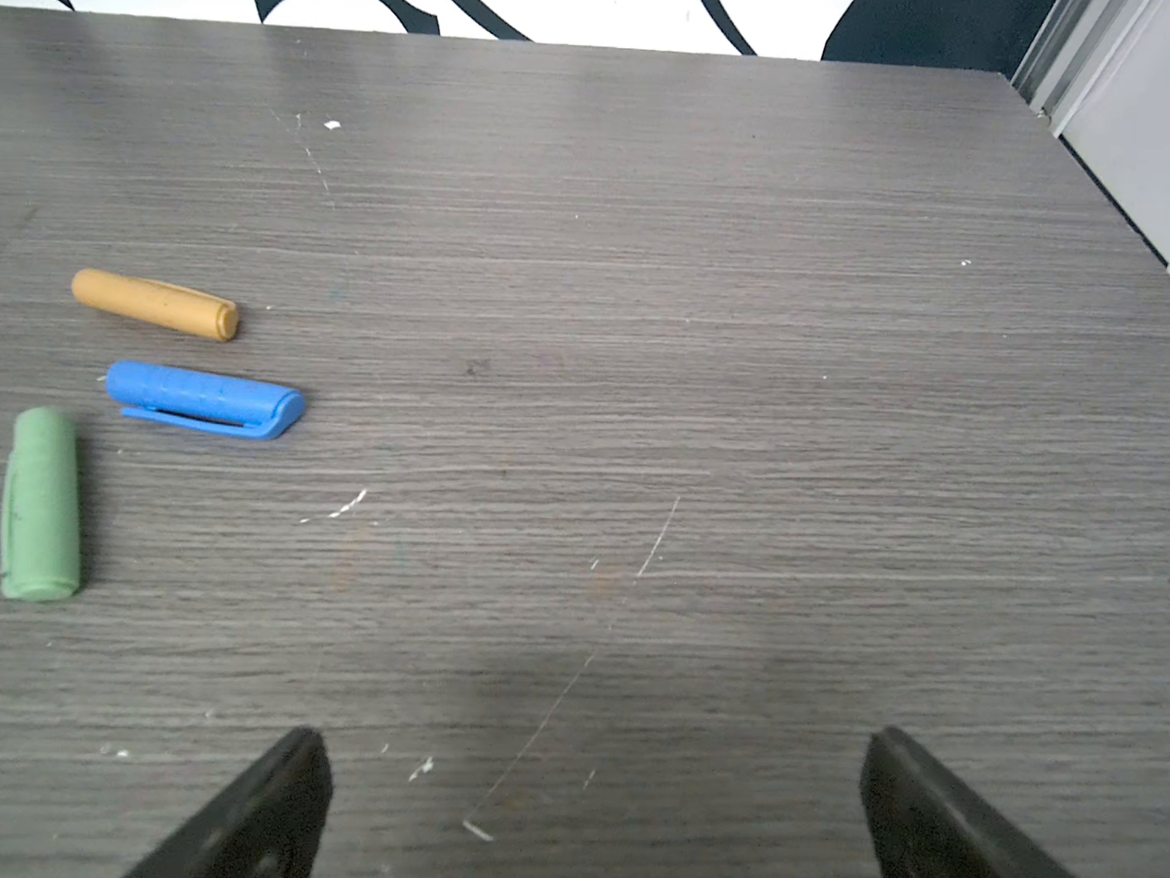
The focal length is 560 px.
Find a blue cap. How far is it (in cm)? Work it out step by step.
Location: (244, 408)
Edges: (106, 384), (297, 418)
Apparent span = sqrt((297 - 106)^2 + (418 - 384)^2) = 194 px
True span ≈ 5.9 cm
Depth = focal length * true span / apparent span = 560 * 5.9 / 194 = 17.0 cm
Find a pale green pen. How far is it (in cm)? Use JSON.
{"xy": [40, 537], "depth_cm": 14.7}
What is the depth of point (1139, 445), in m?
0.201
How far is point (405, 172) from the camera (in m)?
0.270
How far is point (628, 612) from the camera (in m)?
0.154
